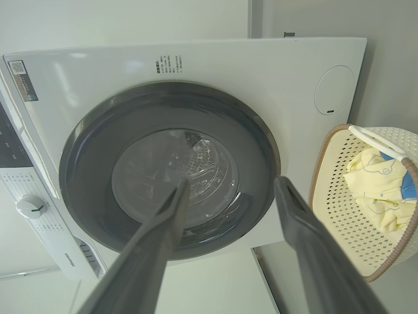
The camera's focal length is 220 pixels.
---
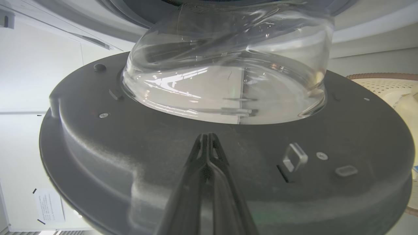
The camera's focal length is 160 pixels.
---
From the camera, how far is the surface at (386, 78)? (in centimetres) ~31.9 cm
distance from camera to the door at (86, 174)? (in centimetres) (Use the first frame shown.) ~43.9 cm
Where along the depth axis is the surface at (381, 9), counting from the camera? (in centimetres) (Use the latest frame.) ~20.0 cm
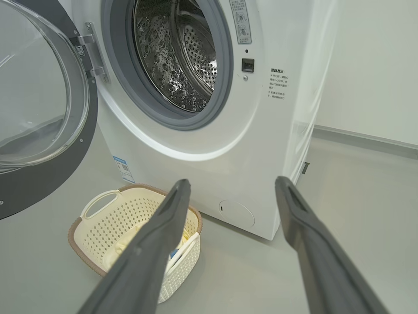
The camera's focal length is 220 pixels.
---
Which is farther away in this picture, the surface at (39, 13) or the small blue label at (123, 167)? the small blue label at (123, 167)
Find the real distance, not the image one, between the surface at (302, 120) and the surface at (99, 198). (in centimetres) ~51.2 cm
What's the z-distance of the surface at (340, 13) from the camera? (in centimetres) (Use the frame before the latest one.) ~23.0 cm
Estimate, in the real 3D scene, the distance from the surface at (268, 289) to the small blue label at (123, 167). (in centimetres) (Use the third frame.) ~58.1 cm
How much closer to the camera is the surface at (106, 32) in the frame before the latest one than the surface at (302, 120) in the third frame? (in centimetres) 14.6 cm
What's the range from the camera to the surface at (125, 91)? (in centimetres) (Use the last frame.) ~57.0 cm
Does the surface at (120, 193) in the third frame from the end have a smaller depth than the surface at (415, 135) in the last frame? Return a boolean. true
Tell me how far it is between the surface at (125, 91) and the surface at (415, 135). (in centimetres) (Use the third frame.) ~105.8 cm
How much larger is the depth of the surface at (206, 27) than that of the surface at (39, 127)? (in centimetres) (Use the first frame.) ~50.0 cm
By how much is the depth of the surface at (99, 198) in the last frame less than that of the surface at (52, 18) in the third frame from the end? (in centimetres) 25.5 cm
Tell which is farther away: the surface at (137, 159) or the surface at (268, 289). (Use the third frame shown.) the surface at (137, 159)
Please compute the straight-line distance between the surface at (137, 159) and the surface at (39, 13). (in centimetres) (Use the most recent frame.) ~40.0 cm
